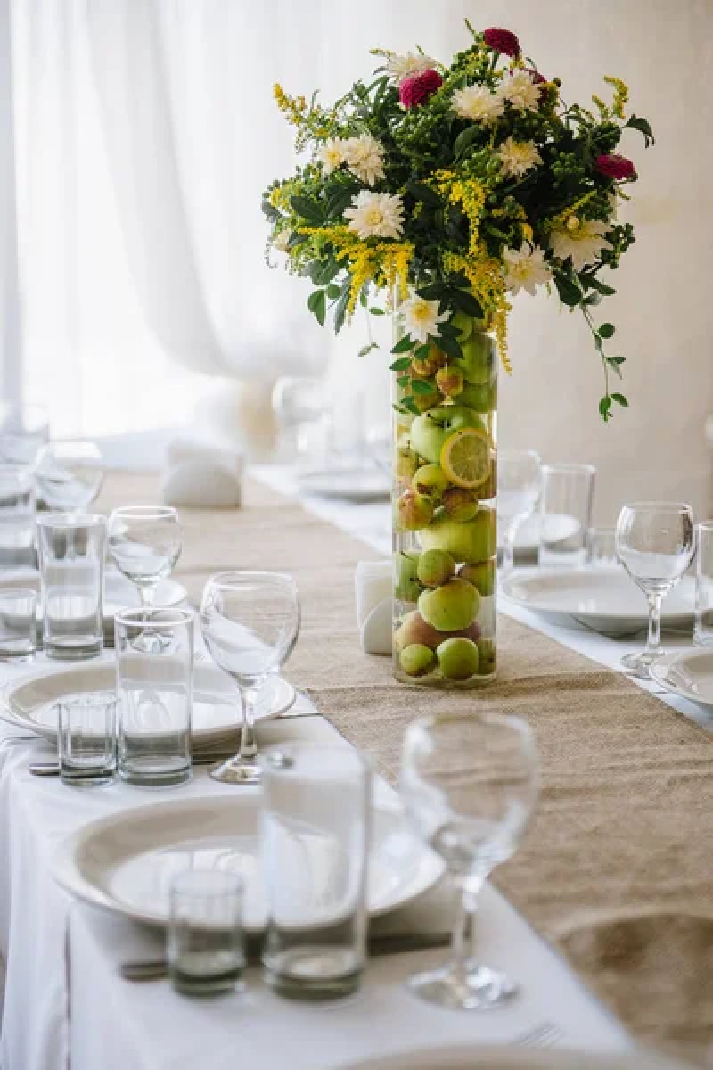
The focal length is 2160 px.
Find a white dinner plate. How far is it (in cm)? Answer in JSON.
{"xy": [225, 842], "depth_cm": 153.2}
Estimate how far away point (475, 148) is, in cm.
184.6
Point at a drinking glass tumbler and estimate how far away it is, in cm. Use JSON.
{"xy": [314, 869], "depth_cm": 132.0}
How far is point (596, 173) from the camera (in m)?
1.89
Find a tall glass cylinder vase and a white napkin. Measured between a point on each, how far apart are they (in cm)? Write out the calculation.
Tall glass cylinder vase: pixel (446, 509), depth ≈ 192.6 cm
White napkin: pixel (375, 605), depth ≈ 209.4 cm
Gap in the image plane ≈ 11.1 cm
Depth gap = 209.4 - 192.6 = 16.8 cm
Total distance = √(gap in the image plane² + depth gap²) = √(11.1² + 16.8²) = 20.1 cm
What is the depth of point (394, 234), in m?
1.85
